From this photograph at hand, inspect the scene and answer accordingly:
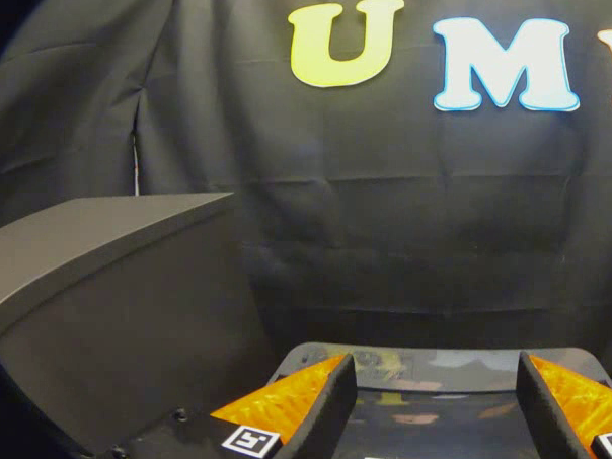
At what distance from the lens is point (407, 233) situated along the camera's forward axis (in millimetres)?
765

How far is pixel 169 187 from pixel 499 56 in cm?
95.1

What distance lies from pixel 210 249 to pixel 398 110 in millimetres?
612

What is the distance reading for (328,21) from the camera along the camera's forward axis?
748 millimetres

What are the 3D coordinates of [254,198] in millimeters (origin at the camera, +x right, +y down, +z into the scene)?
(-143, -94, 896)

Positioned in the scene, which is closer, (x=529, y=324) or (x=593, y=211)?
(x=593, y=211)

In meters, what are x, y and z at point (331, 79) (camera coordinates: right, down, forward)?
(0.033, -0.430, 0.772)

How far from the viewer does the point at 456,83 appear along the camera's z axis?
0.636 meters

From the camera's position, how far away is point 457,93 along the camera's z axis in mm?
640

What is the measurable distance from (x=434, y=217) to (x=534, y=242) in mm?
255

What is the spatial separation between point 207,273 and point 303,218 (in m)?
0.587

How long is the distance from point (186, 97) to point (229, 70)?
15.0 cm

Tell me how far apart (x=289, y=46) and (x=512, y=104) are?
2.037 feet

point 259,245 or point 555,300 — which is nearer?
point 555,300

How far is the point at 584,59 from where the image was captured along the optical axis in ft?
1.595

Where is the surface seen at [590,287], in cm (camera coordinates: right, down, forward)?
(68.6, 17.6, 58.8)

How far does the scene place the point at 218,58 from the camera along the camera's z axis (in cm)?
84.3

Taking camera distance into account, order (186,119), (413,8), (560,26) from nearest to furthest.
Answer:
(560,26)
(413,8)
(186,119)

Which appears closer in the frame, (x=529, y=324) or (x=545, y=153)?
(x=545, y=153)

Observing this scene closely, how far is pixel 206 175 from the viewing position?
35.81 inches

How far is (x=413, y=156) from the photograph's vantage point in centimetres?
72.0

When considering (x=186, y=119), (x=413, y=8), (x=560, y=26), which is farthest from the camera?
(x=186, y=119)

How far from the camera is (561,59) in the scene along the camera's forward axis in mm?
503
